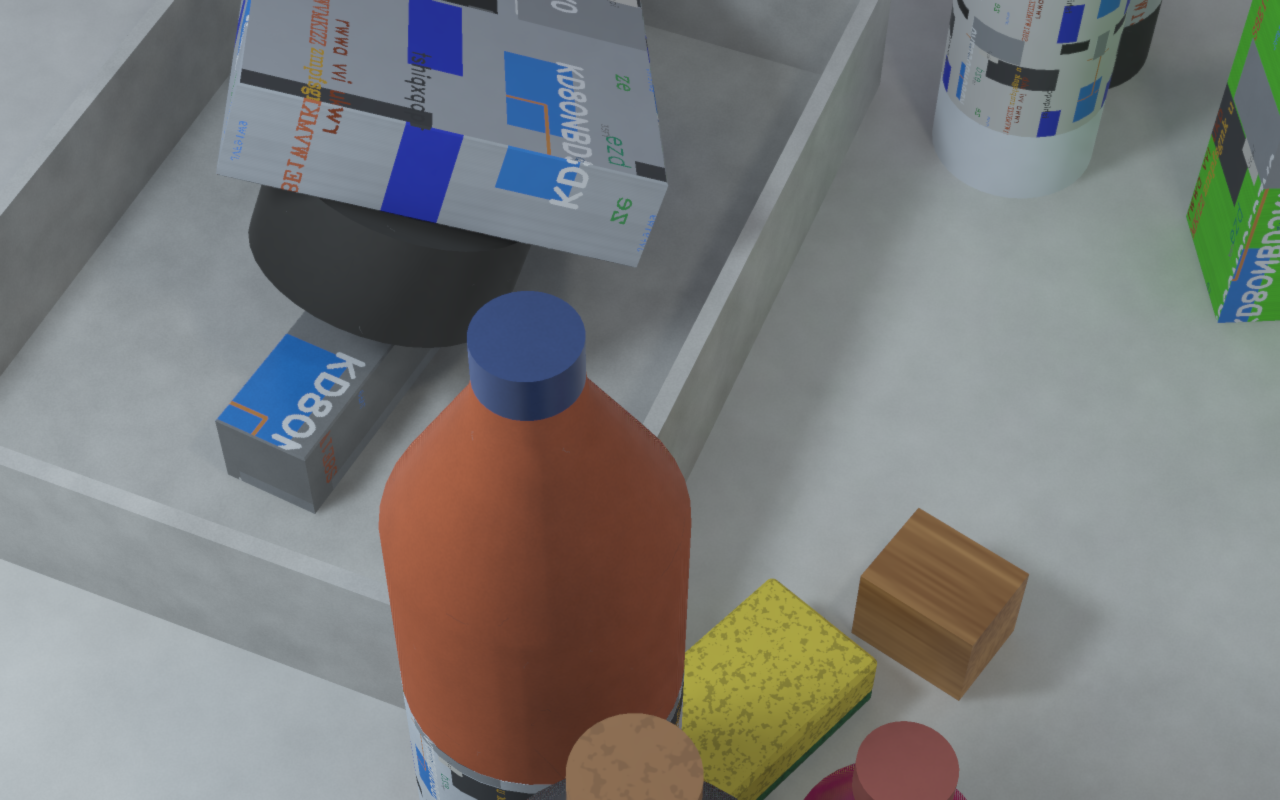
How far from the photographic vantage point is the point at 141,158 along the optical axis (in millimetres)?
985

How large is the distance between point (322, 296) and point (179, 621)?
0.464 ft

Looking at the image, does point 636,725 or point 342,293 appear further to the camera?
point 342,293

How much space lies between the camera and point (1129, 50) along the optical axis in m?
1.030

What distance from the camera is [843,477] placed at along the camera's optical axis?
901mm

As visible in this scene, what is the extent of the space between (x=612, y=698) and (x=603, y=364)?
0.338 m

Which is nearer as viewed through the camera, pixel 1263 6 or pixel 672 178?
pixel 1263 6

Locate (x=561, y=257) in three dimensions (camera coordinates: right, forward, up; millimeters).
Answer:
(-35, 971, 64)

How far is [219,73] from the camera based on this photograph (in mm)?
1032

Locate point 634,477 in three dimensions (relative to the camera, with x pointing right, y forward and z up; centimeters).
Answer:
(-0.1, 57.8, -2.1)

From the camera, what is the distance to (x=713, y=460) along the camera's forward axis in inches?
35.67

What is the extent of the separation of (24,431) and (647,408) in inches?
10.37

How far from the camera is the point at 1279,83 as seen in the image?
0.862m

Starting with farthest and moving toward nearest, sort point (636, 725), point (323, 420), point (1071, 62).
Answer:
point (1071, 62) > point (323, 420) > point (636, 725)

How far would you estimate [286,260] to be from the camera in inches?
33.03

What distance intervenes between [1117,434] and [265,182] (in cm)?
37.3

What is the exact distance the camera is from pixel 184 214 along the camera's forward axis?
986 mm
